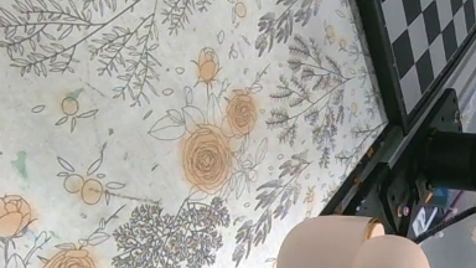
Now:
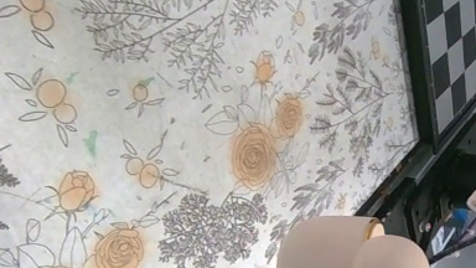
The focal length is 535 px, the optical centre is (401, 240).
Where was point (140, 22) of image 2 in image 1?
[60, 32]
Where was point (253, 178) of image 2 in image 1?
[209, 181]
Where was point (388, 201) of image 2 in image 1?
[362, 189]
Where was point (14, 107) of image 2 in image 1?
out of view
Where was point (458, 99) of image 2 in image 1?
[424, 77]
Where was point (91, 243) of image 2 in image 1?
out of view
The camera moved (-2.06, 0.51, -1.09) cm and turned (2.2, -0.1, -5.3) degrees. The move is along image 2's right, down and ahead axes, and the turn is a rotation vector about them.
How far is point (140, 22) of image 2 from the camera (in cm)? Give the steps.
In image 1: (60, 32)
Lens distortion: too large to triangulate
Estimated depth ≈ 25.7 cm
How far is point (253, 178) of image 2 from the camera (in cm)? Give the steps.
In image 1: (209, 181)
Lens distortion: small
Corrected for the turn = (209, 181) rotated by (-2.2, 0.1, 5.3) degrees = (216, 184)
Parallax in x = 216 - 253 = -37 px
Pixels from centre = 216 - 401 = -185 px
Depth = (focal length × move right - pixels from centre × move ahead) / parallax = (535 × (-2.06) - (-185) × (-1.09)) / (-37) = (-1102.1 - 201.65) / (-37) = -1303.75 / (-37) = 35.2 cm
